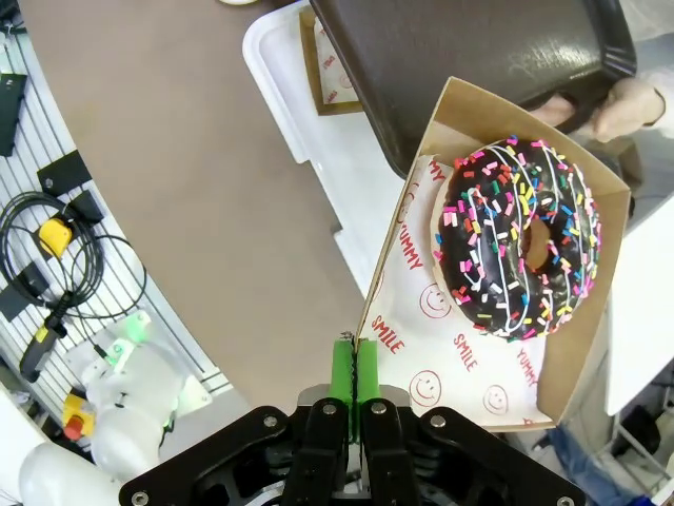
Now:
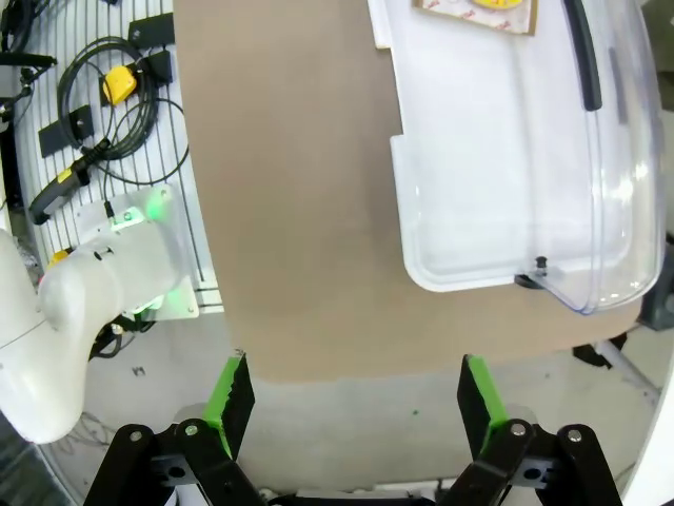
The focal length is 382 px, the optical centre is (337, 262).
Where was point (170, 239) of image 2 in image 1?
[162, 352]
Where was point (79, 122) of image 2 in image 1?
[31, 282]
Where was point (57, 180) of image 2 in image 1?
[36, 340]
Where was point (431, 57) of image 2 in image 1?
[344, 151]
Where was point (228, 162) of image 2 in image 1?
[203, 296]
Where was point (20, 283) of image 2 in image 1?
[102, 476]
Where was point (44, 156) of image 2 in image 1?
[10, 320]
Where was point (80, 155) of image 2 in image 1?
[47, 311]
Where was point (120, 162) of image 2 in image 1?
[87, 303]
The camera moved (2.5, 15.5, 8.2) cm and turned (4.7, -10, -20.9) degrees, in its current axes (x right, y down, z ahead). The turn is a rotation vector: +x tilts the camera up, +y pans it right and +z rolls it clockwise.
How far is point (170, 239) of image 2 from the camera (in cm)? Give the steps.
Match in image 1: (162, 352)
Lens distortion: too large to triangulate
Estimated depth ≈ 61.4 cm
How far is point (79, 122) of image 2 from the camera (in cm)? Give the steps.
Match in image 1: (31, 282)
Lens distortion: too large to triangulate
Estimated depth ≈ 56.3 cm
